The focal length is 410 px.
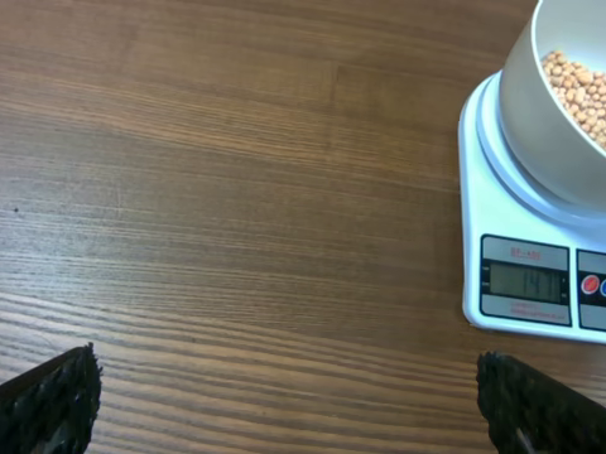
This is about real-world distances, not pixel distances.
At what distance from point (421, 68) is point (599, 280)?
215 mm

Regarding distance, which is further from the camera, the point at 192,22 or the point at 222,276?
the point at 192,22

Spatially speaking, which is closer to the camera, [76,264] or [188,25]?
[76,264]

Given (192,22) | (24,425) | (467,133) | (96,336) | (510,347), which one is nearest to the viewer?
(24,425)

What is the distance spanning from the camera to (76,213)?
0.863 ft

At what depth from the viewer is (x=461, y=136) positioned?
31.7cm

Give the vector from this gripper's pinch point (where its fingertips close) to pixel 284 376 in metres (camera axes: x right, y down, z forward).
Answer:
(-0.009, 0.057, 0.154)

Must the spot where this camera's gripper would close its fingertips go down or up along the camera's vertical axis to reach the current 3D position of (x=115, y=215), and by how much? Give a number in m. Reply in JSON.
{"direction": "up", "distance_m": 0.042}

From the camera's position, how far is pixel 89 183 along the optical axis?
271mm

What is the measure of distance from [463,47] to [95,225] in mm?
343

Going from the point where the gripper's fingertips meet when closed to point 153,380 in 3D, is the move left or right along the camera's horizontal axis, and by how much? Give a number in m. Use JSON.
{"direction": "left", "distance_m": 0.085}

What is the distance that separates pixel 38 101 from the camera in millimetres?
287

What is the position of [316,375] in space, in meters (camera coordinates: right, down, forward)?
(0.008, 0.091, 0.252)

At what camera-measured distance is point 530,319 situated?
271mm

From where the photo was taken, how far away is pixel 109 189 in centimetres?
27.2

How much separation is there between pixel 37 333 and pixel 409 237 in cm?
24.6

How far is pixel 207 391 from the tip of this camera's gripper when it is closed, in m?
0.166

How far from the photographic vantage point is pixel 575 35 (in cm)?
30.7

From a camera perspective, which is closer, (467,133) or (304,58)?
(467,133)

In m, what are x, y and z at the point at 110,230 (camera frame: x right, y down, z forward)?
(-0.125, 0.002, 0.263)

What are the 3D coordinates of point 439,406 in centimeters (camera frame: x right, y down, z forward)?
(8.6, 11.3, 25.7)

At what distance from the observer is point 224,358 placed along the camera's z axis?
24.7 cm

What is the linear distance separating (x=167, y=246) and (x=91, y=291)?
0.171ft

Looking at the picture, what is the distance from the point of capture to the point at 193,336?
248 mm

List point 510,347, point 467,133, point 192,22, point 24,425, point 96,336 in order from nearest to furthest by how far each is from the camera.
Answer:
point 24,425 → point 96,336 → point 510,347 → point 467,133 → point 192,22

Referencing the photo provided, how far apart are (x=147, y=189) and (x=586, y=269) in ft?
1.014

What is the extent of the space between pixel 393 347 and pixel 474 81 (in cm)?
24.5
